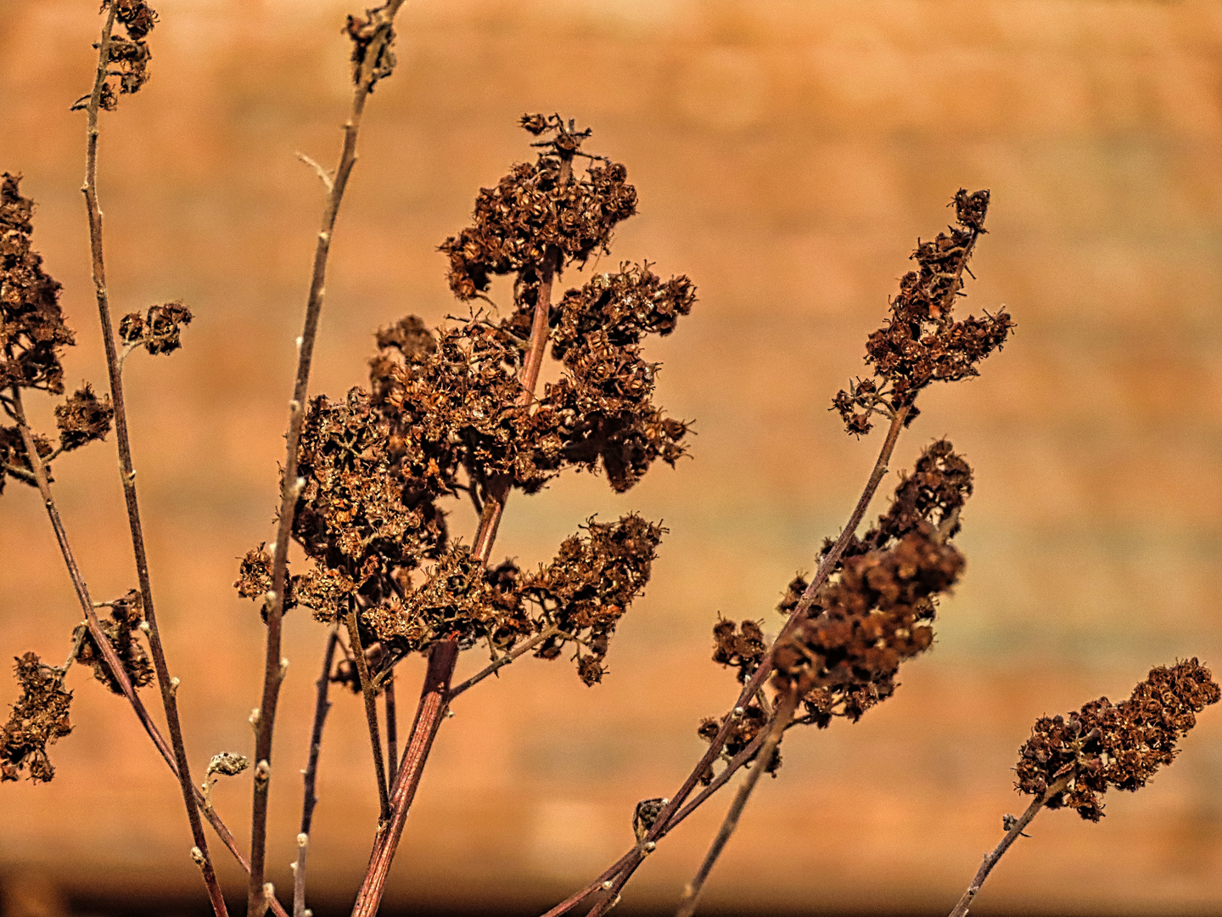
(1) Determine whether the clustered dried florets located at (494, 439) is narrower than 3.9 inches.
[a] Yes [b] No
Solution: a
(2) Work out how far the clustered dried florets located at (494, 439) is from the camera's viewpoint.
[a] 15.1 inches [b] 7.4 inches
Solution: a
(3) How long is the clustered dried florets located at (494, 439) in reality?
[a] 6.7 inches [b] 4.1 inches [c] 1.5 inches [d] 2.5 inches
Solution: b
